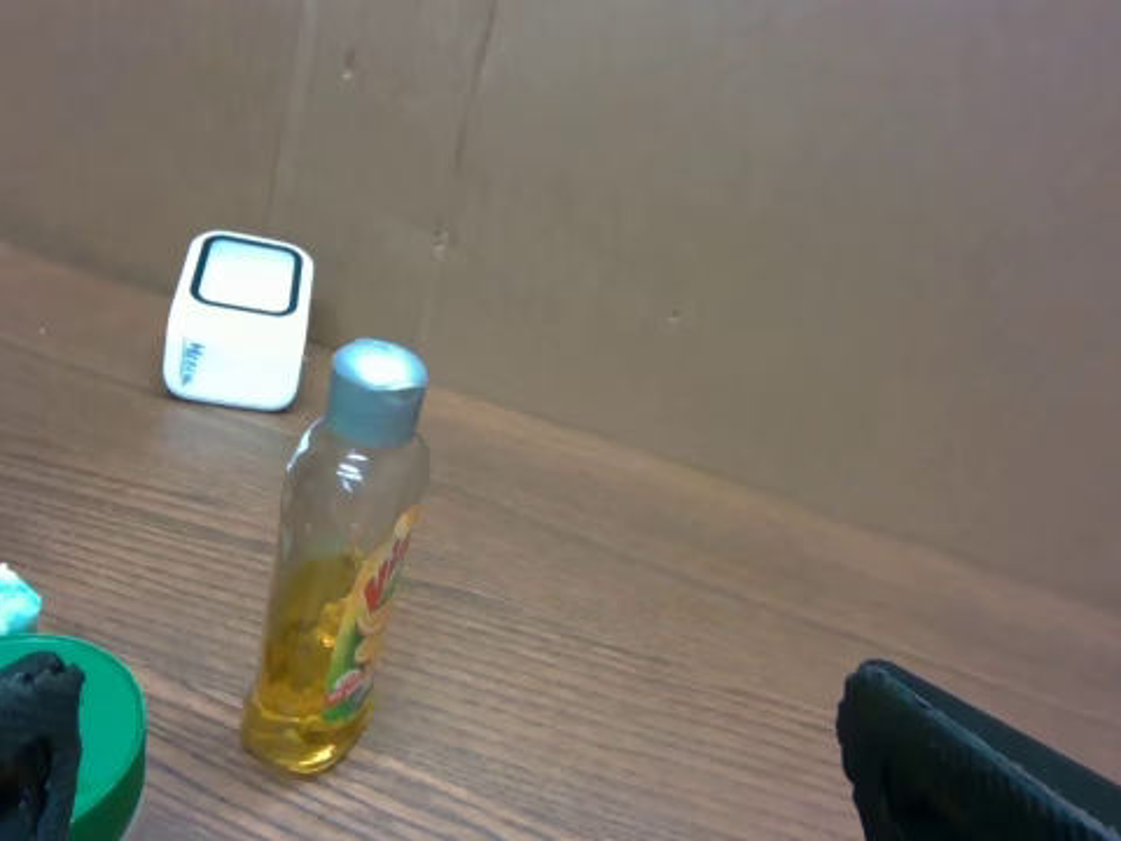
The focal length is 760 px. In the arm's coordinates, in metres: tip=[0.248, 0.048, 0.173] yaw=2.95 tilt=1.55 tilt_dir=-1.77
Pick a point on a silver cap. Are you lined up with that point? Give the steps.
Silver cap: pixel (379, 374)
Spot straight below the gripper: below the image
Gap right in the image ≈ -0.027 m
Gap up in the image ≈ 0.146 m
Image right, in the arm's axes = (cos(yaw), sin(yaw)) = (cos(2.95), sin(2.95)) = (-0.982, 0.190)
Image up, in the arm's axes = (-sin(yaw), cos(yaw)) = (-0.190, -0.982)
Move = gap right × image right + gap up × image up = -0.027 × (-0.982, 0.190) + 0.146 × (-0.190, -0.982) = (-0.001, -0.149) m
Target = tip + move = (0.248, 0.048) + (-0.001, -0.149) = (0.247, -0.101) m
Length of the move = √((-0.001)² + (-0.149)²) = 0.149 m
Lined up (within 0.02 m)? 0.149 ≥ 0.02, so no
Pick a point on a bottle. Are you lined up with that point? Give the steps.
Bottle: pixel (358, 466)
Spot straight below the gripper: below the image
Gap right in the image ≈ -0.027 m
Gap up in the image ≈ 0.138 m
Image right, in the arm's axes = (cos(yaw), sin(yaw)) = (cos(2.95), sin(2.95)) = (-0.982, 0.190)
Image up, in the arm's axes = (-sin(yaw), cos(yaw)) = (-0.190, -0.982)
Move = gap right × image right + gap up × image up = -0.027 × (-0.982, 0.190) + 0.138 × (-0.190, -0.982) = (0.000, -0.141) m
Target = tip + move = (0.248, 0.048) + (0.000, -0.141) = (0.248, -0.093) m
Length of the move = √(0.000² + (-0.141)²) = 0.141 m
Lined up (within 0.02 m)? 0.141 ≥ 0.02, so no
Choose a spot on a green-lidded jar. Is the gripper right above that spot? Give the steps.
Green-lidded jar: pixel (115, 716)
Spot straight below the gripper: below the image
Gap right in the image ≈ -0.072 m
Gap up in the image ≈ 0.070 m
Image right, in the arm's axes = (cos(yaw), sin(yaw)) = (cos(2.95), sin(2.95)) = (-0.982, 0.190)
Image up, in the arm's axes = (-sin(yaw), cos(yaw)) = (-0.190, -0.982)
Move = gap right × image right + gap up × image up = -0.072 × (-0.982, 0.190) + 0.070 × (-0.190, -0.982) = (0.057, -0.082) m
Target = tip + move = (0.248, 0.048) + (0.057, -0.082) = (0.305, -0.034) m
Length of the move = √(0.057² + (-0.082)²) = 0.100 m
Lined up (within 0.02 m)? 0.100 ≥ 0.02, so no
